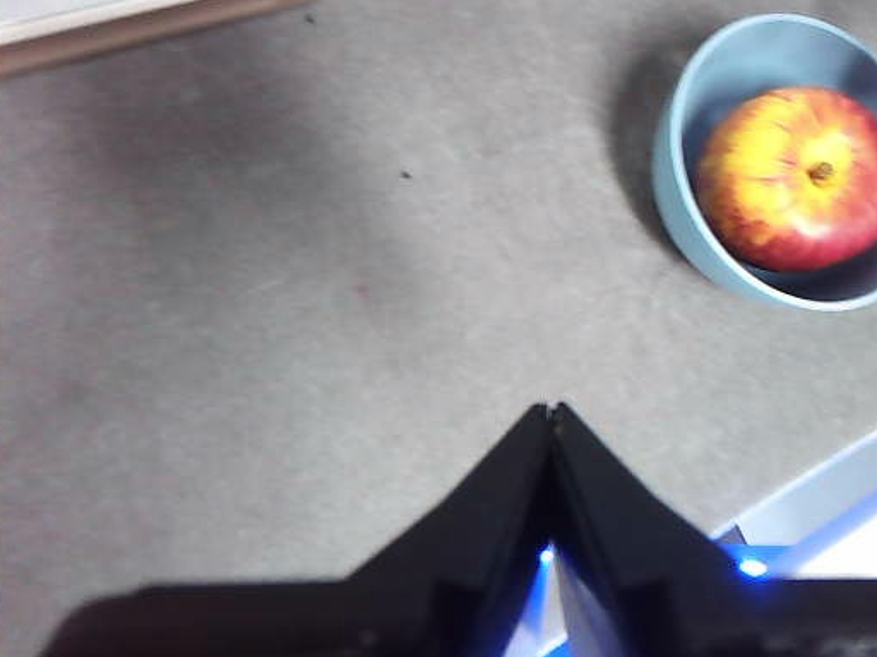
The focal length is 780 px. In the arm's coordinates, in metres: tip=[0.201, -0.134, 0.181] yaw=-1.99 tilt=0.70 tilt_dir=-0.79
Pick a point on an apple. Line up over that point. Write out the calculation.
Apple: at (797, 178)
Going straight down, the gripper lands at: (412, 481)
Offset right in the picture: about 0.129 m
Offset up in the picture: about 0.108 m
Picture right, in the arm's axes = (cos(yaw), sin(yaw)) = (cos(-1.99), sin(-1.99)) = (-0.407, -0.913)
Picture up, in the arm's axes = (-sin(yaw), cos(yaw)) = (0.913, -0.407)
Move = offset right * picture right + offset up * picture up = 0.129 * (-0.407, -0.913) + 0.108 * (0.913, -0.407) = (0.046, -0.162) m
New position = tip + move = (0.201, -0.134) + (0.046, -0.162) = (0.247, -0.296) m
Length of the move = sqrt(0.046^2 + (-0.162)^2) = 0.168 m
Lined up already (within 0.02 m)? 0.168 >= 0.02, so no
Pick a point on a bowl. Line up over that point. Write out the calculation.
Bowl: at (694, 226)
Going straight down, the gripper lands at: (412, 481)
Offset right in the picture: about 0.090 m
Offset up in the picture: about 0.088 m
Picture right, in the arm's axes = (cos(yaw), sin(yaw)) = (cos(-1.99), sin(-1.99)) = (-0.407, -0.913)
Picture up, in the arm's axes = (-sin(yaw), cos(yaw)) = (0.913, -0.407)
Move = offset right * picture right + offset up * picture up = 0.090 * (-0.407, -0.913) + 0.088 * (0.913, -0.407) = (0.044, -0.118) m
New position = tip + move = (0.201, -0.134) + (0.044, -0.118) = (0.245, -0.252) m
Length of the move = sqrt(0.044^2 + (-0.118)^2) = 0.126 m
Lined up already (within 0.02 m)? 0.126 >= 0.02, so no
